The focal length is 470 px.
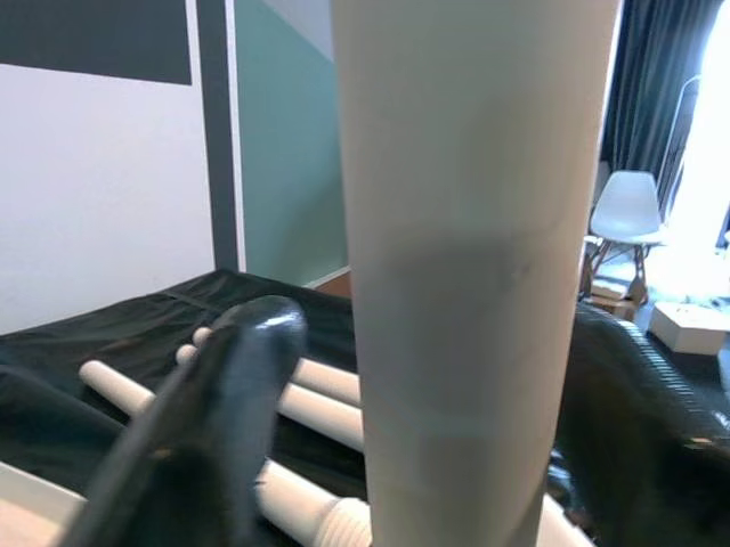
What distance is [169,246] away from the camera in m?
0.808

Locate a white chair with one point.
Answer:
(631, 211)

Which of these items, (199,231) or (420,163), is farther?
(199,231)

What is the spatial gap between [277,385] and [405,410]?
0.024m

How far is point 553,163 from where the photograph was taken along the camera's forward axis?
0.058 meters

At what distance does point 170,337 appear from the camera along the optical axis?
58.3 cm

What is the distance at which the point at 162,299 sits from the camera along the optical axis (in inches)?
27.75

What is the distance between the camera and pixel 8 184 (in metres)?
0.568

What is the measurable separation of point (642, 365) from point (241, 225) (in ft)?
3.116

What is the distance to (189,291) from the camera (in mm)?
749

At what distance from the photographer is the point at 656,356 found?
70mm

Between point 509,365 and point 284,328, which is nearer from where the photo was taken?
point 509,365

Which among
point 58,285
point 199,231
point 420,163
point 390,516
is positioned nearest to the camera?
point 420,163

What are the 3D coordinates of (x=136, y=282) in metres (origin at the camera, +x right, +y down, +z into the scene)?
(-0.381, 0.014, 0.756)

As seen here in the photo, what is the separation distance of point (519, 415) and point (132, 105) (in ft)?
2.633

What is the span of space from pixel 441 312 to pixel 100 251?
0.754 m

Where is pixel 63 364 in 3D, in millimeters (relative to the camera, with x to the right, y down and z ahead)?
(-319, 94, 481)

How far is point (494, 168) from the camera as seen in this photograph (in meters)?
0.057
